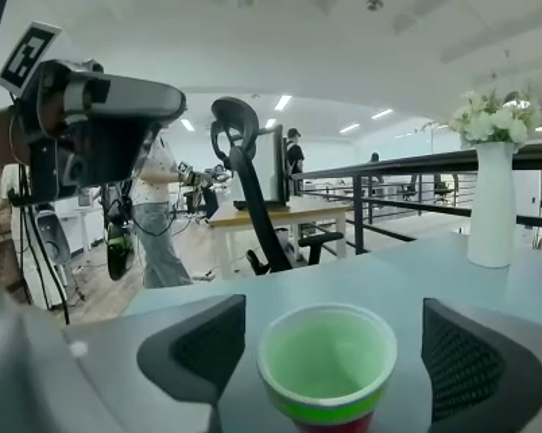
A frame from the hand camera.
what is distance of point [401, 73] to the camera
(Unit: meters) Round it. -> Around 2.6 m.
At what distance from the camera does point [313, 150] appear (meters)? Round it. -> Around 5.2 m.
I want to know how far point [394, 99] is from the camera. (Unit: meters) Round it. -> Around 2.8 m.
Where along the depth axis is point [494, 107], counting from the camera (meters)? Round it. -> Around 0.2 m.
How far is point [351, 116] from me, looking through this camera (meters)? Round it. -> Around 4.6 m.
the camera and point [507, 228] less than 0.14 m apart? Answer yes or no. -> No.
